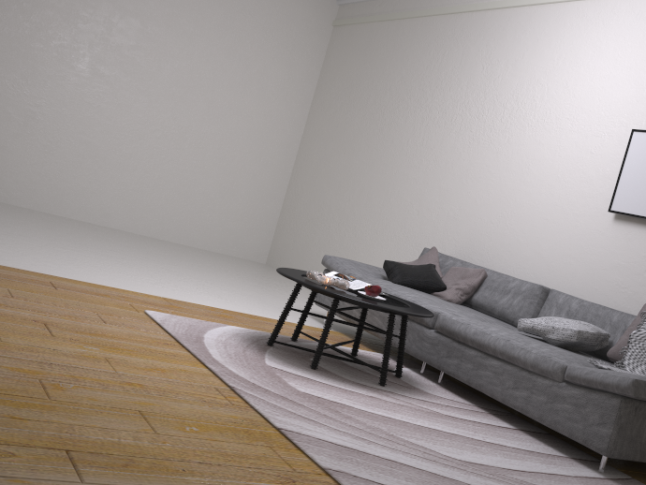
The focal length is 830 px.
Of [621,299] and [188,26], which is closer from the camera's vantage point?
[621,299]

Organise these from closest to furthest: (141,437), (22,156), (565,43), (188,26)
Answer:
(141,437)
(565,43)
(22,156)
(188,26)

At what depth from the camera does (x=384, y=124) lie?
8.29 metres

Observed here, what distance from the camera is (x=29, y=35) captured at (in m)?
8.15

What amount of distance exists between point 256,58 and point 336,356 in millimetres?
5334

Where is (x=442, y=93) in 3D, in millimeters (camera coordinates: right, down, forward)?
(1093, -1369, 7566)

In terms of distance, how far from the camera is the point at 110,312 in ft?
14.6

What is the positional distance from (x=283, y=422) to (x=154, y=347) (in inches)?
37.5

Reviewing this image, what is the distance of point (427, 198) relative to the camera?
741 centimetres

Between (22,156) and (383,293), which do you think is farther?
(22,156)

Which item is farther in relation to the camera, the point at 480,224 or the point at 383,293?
the point at 480,224

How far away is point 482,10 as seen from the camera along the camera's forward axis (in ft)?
24.0

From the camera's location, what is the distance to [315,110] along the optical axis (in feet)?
31.6

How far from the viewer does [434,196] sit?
7328mm

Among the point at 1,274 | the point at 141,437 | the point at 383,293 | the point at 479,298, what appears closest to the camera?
the point at 141,437

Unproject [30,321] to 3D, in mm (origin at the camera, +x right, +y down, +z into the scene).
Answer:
(-1318, 356, 3745)

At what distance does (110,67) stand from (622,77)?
5181 mm

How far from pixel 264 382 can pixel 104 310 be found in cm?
114

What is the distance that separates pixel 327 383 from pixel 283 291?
349 cm

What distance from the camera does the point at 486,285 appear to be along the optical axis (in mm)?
5976

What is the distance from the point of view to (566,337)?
4685mm

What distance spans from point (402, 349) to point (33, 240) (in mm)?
3134

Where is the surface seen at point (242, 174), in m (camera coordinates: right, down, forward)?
(-0.92, -0.78, 9.50)
